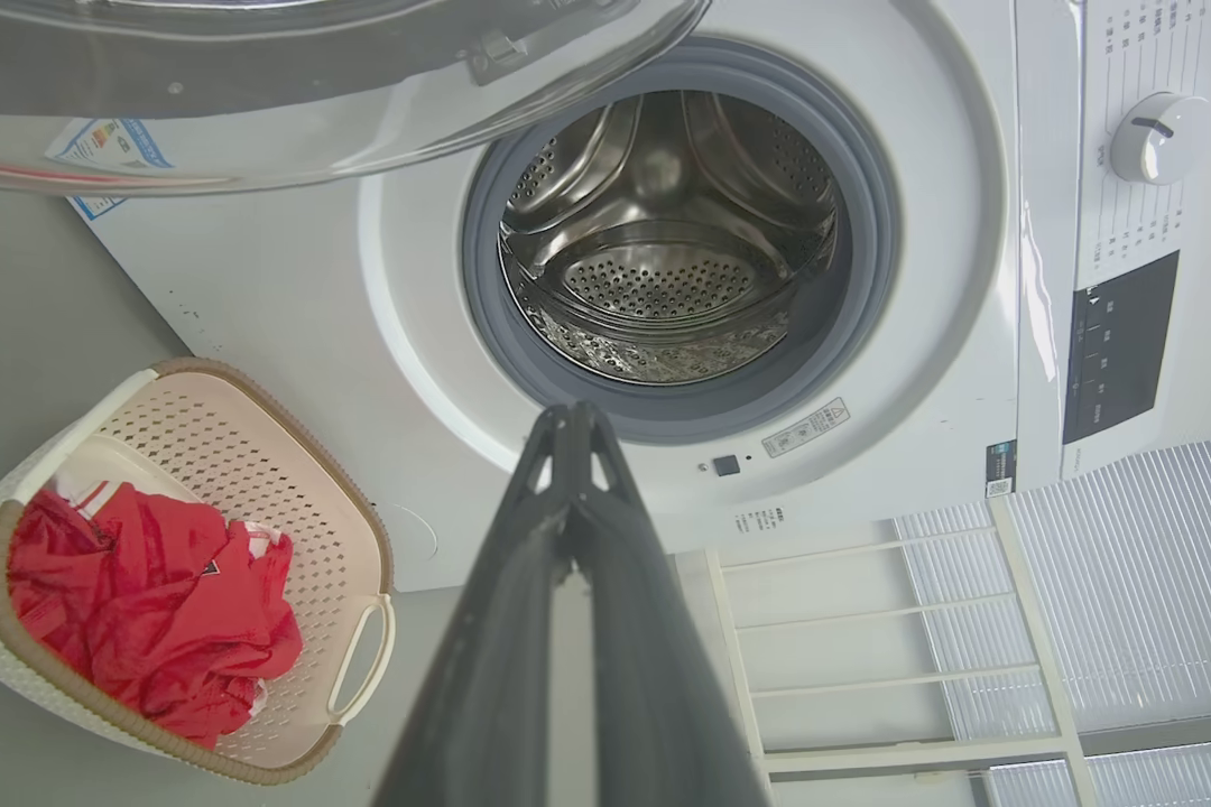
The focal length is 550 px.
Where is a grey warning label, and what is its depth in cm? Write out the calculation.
Position in the image: (832, 413)
Opposite edges: (767, 451), (844, 407)
Size in the image = √((844 − 767)² + (451 − 407)²) = 89 px
Real size ≈ 8.1 cm
Depth = focal length × real size ÷ size in the image = 550 × 8.1 ÷ 89 = 50.1 cm
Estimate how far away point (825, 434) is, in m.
0.517
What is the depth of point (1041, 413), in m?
0.460
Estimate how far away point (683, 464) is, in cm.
56.2
